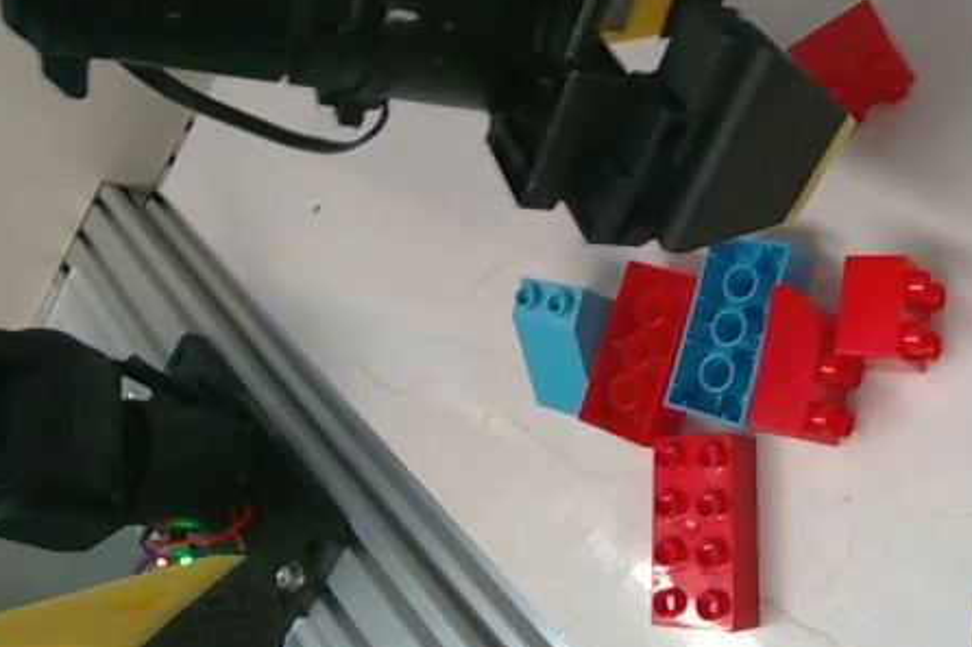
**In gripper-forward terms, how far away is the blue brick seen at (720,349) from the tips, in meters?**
About 0.196 meters

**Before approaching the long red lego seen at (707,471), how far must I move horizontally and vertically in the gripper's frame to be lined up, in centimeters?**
2.9 centimeters to the right, then 11.1 centimeters down

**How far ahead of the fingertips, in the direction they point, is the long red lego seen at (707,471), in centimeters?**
About 16.4 centimeters

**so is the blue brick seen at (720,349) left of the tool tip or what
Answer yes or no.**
No

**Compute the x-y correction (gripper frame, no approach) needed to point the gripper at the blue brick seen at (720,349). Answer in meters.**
0.035 meters to the right, then 0.082 meters down

